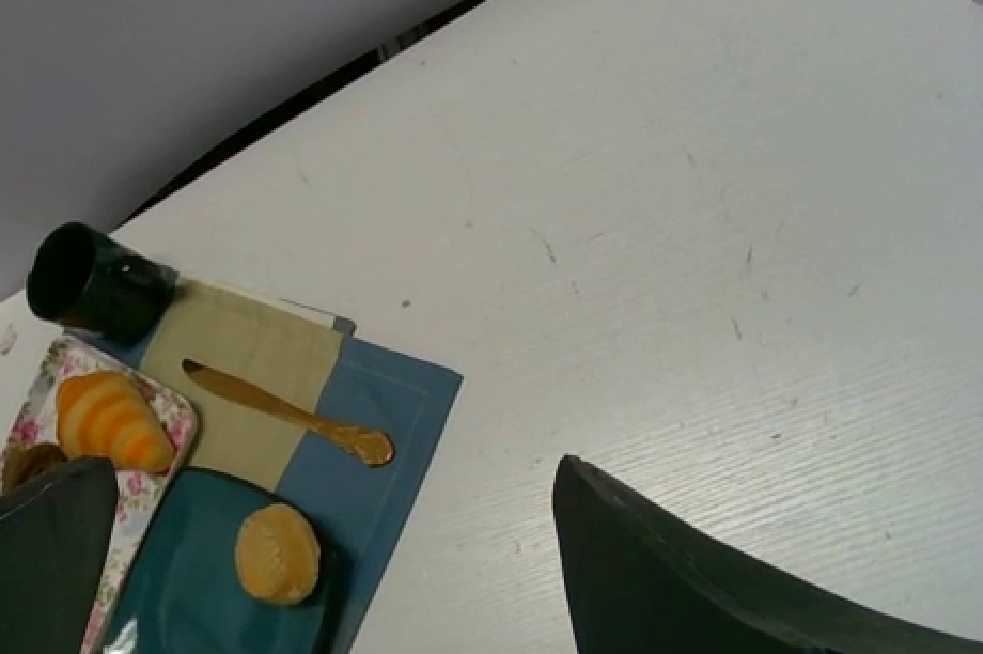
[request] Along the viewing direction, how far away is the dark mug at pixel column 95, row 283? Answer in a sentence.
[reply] The camera sees the dark mug at pixel column 95, row 283 at a depth of 689 mm.
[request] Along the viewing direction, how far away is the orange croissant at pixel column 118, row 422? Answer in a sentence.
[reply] The camera sees the orange croissant at pixel column 118, row 422 at a depth of 688 mm.
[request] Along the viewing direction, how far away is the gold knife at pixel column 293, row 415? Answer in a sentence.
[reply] The camera sees the gold knife at pixel column 293, row 415 at a depth of 643 mm.
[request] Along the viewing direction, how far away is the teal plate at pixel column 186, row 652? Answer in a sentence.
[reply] The camera sees the teal plate at pixel column 186, row 652 at a depth of 622 mm.
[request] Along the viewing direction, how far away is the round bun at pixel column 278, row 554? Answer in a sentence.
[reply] The camera sees the round bun at pixel column 278, row 554 at a depth of 556 mm.
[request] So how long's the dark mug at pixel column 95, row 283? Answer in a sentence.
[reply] The real-world length of the dark mug at pixel column 95, row 283 comes to approximately 119 mm.
